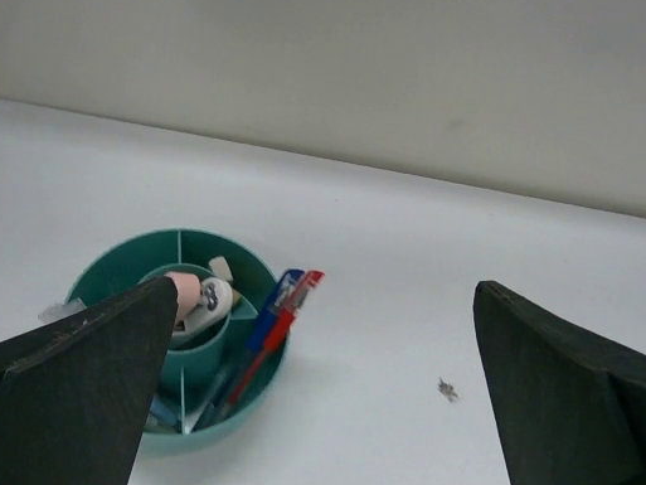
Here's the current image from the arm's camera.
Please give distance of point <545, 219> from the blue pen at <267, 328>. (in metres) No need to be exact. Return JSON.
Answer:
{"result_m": 0.42}
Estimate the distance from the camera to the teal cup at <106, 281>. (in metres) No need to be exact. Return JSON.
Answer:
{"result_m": 0.35}
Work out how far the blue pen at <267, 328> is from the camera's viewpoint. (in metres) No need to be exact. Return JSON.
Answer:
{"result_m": 0.34}
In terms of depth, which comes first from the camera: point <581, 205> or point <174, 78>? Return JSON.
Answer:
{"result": "point <174, 78>"}
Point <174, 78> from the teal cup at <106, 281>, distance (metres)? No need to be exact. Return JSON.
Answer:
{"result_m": 0.23}
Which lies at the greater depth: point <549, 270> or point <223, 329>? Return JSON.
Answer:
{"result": "point <549, 270>"}
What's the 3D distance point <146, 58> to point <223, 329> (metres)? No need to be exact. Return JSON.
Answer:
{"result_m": 0.29}
